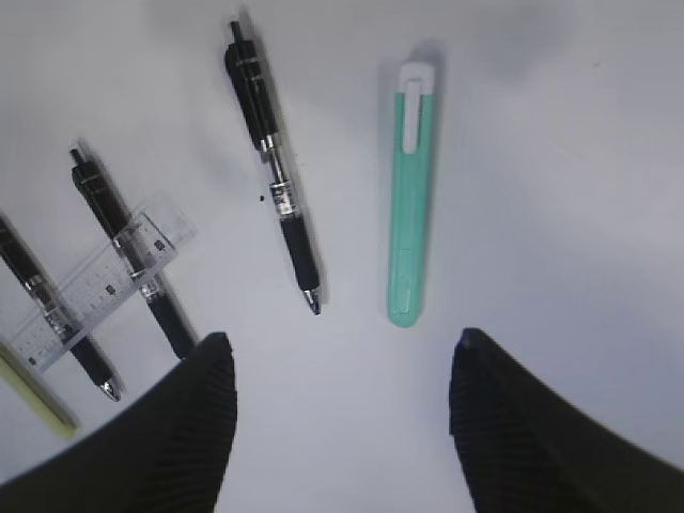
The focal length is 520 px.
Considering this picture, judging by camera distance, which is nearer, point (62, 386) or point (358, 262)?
point (358, 262)

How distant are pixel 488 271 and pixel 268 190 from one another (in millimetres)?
115

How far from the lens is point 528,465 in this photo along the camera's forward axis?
76 millimetres

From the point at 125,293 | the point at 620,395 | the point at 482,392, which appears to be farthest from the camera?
the point at 125,293

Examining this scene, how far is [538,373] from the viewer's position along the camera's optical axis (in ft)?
0.84

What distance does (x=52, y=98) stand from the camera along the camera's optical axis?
285mm

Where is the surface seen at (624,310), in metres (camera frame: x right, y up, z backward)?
(0.124, -0.033, -0.233)

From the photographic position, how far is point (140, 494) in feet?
0.22

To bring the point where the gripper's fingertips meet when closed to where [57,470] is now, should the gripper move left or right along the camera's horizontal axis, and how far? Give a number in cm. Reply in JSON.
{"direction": "left", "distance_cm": 3.6}

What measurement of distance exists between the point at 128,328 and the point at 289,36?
0.677ft

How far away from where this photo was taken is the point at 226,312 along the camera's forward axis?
0.30 metres

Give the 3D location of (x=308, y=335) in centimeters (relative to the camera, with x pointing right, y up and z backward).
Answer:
(-2.0, -5.5, -29.0)

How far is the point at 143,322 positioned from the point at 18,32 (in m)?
0.17

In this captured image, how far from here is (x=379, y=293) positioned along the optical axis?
0.27m

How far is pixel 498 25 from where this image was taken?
0.682ft

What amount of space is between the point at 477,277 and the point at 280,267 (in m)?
0.10

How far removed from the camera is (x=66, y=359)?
0.36m

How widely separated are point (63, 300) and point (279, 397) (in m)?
0.15

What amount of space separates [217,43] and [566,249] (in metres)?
0.18

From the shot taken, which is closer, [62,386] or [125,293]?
[125,293]

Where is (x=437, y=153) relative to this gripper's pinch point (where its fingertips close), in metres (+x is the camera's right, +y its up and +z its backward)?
(0.043, 0.062, -0.111)

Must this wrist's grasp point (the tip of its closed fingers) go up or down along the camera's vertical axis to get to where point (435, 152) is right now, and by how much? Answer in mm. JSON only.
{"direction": "up", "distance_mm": 63}

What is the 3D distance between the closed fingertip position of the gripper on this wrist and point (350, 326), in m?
0.16

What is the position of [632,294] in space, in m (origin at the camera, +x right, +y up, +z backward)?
(0.125, -0.025, -0.229)

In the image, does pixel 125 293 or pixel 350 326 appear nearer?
pixel 350 326

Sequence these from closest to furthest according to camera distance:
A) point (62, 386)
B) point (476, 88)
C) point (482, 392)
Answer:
point (482, 392), point (476, 88), point (62, 386)

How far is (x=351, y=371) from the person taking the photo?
0.29 metres
